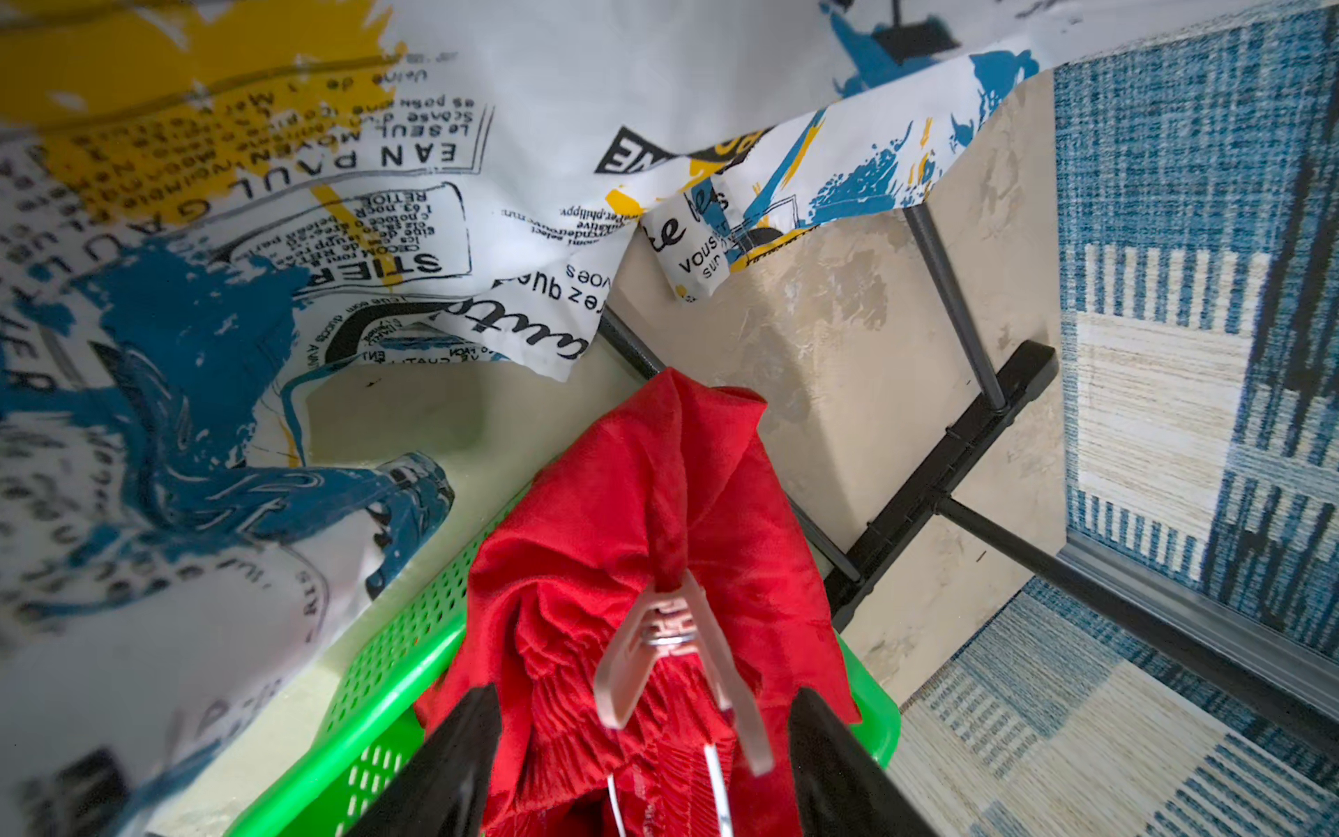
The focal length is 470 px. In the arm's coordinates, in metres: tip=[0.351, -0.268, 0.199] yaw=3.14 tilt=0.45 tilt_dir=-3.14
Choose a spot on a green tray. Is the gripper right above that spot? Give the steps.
Green tray: pixel (369, 736)
Going straight down, the gripper lands at: (500, 376)
Offset right in the picture ≈ -0.073 m
Offset up in the picture ≈ -0.084 m
Picture right, in the arm's axes = (cos(yaw), sin(yaw)) = (cos(3.14), sin(3.14)) = (-1.000, 0.002)
Picture up, in the arm's axes = (-sin(yaw), cos(yaw)) = (-0.002, -1.000)
Move = offset right * picture right + offset up * picture up = -0.073 * (-1.000, 0.002) + (-0.084) * (-0.002, -1.000) = (0.073, 0.084) m
Goal = tip + move = (0.351, -0.268) + (0.073, 0.084) = (0.424, -0.184) m
Distance to move = sqrt(0.073^2 + 0.084^2) = 0.111 m
Lined up (within 0.02 m)? 0.111 >= 0.02, so no
